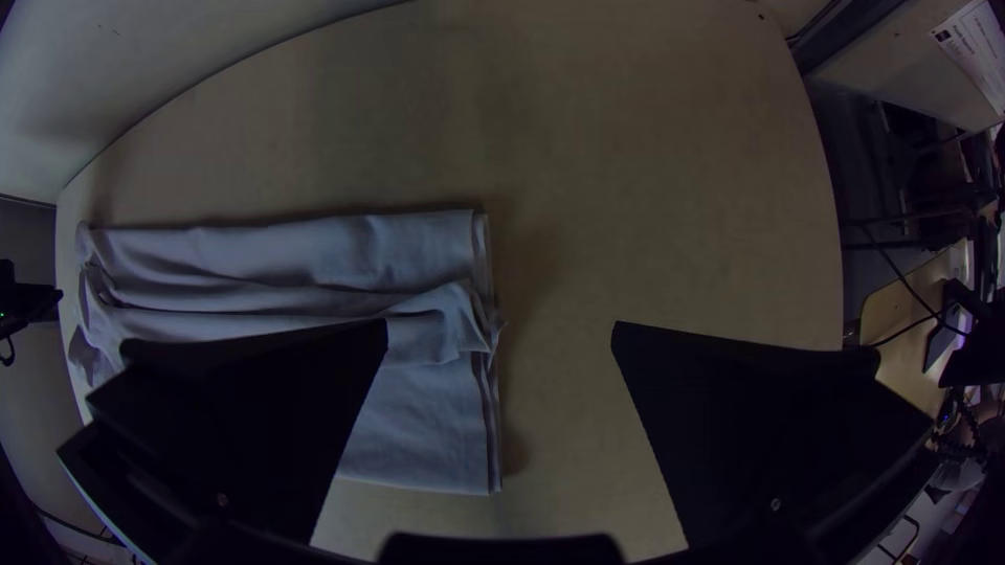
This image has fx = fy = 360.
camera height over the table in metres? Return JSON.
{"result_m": 0.225}
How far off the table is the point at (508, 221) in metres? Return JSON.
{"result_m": 0.000}
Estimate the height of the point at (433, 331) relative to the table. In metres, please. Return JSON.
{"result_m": 0.019}
